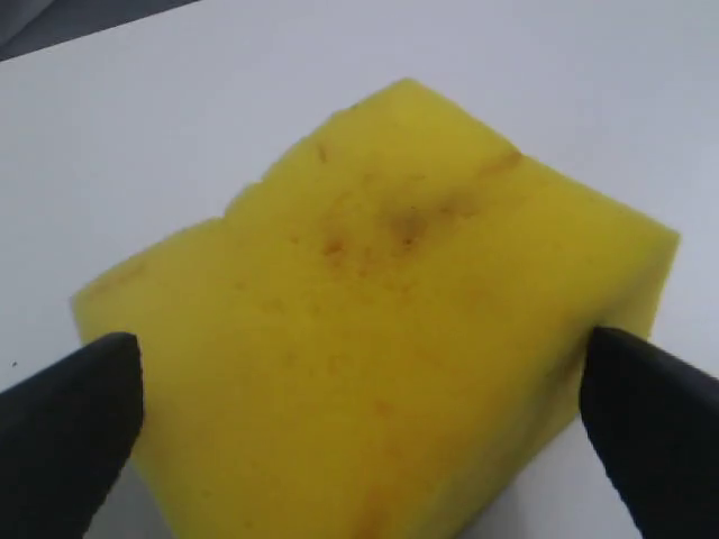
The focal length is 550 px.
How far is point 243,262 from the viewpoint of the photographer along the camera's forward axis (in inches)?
5.78

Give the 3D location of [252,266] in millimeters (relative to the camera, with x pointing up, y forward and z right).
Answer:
(-6, 145, -28)

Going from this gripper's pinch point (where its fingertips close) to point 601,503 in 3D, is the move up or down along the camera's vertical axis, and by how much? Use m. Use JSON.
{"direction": "down", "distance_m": 0.039}

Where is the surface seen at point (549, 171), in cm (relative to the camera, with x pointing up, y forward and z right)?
(1.9, 14.1, 4.9)

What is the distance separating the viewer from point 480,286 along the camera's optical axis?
0.418ft

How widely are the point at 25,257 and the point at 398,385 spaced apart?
0.692ft

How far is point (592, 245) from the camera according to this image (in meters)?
0.126

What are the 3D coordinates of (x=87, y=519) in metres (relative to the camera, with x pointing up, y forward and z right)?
(-0.049, 0.100, -0.049)

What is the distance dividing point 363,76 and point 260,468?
210 mm

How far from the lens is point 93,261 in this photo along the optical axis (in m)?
0.245

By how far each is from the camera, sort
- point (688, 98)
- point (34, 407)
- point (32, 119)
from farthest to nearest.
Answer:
point (32, 119) > point (688, 98) > point (34, 407)

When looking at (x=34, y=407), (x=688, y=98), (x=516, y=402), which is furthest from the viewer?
(x=688, y=98)

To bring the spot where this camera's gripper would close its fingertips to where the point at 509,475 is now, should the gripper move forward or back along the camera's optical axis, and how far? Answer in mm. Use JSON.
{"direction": "forward", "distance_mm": 31}

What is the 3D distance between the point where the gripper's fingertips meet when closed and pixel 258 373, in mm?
26

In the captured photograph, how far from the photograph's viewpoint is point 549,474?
0.160m

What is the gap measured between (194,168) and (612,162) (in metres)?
0.184

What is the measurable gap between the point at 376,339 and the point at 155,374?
0.053 m

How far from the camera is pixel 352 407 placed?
118 millimetres

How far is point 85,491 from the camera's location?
10.0 cm

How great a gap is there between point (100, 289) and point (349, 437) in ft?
0.268

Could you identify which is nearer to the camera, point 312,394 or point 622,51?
point 312,394

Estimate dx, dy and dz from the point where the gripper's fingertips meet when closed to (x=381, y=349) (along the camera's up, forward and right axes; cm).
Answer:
(0.8, 0.5, 0.4)

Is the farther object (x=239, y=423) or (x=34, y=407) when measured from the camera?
(x=239, y=423)

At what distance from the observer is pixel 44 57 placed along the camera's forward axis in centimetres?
35.4

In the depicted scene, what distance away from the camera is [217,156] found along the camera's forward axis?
0.267m
